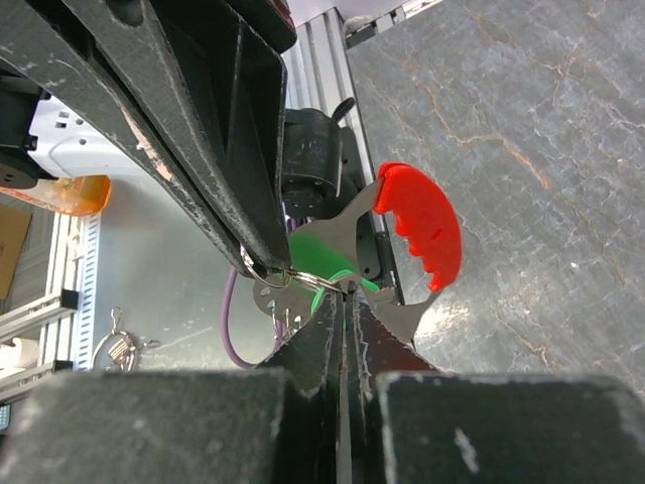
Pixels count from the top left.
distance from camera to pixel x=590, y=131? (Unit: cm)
39.9
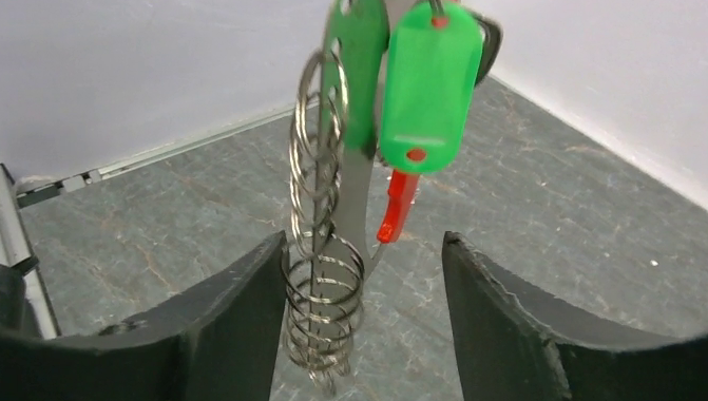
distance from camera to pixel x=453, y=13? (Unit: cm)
9.6
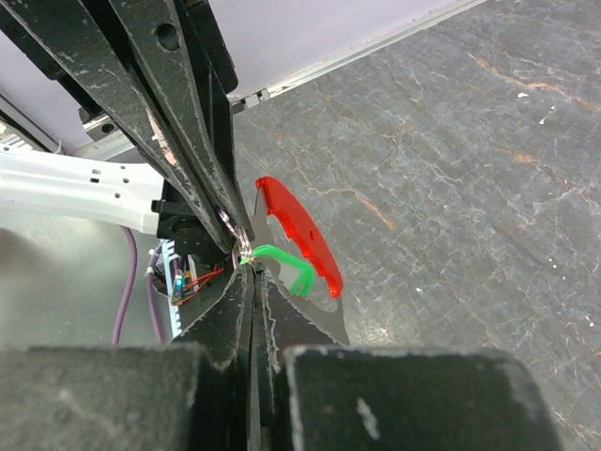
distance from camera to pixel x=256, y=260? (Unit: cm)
16.8
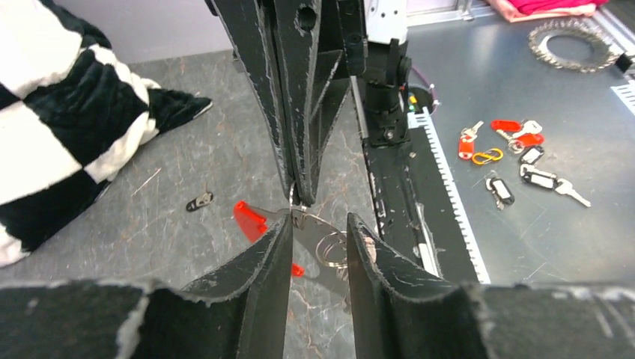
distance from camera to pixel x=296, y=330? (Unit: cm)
41.3
